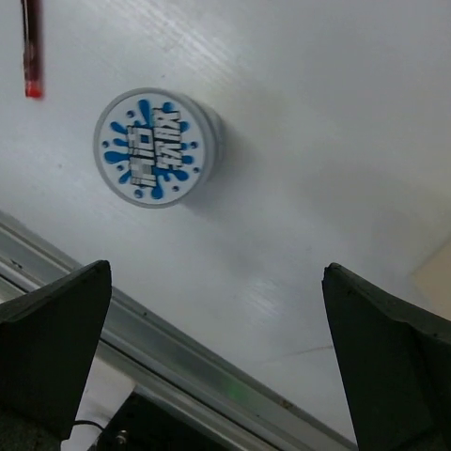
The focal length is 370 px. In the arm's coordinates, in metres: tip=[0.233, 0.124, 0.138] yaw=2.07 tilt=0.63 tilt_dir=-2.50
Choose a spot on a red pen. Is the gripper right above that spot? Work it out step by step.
Red pen: at (35, 58)
Where the gripper would land: (240, 206)
Offset right in the picture ~ -0.141 m
Offset up in the picture ~ 0.103 m
Picture right, in the arm's axes = (cos(yaw), sin(yaw)) = (cos(2.07), sin(2.07)) = (-0.479, 0.878)
Picture up, in the arm's axes = (-sin(yaw), cos(yaw)) = (-0.878, -0.479)
Move = offset right * picture right + offset up * picture up = -0.141 * (-0.479, 0.878) + 0.103 * (-0.878, -0.479) = (-0.023, -0.173) m
Target = tip + move = (0.233, 0.124) + (-0.023, -0.173) = (0.210, -0.049) m
Distance to move = sqrt((-0.023)**2 + (-0.173)**2) = 0.175 m
Lined up (within 0.02 m)? 0.175 >= 0.02, so no
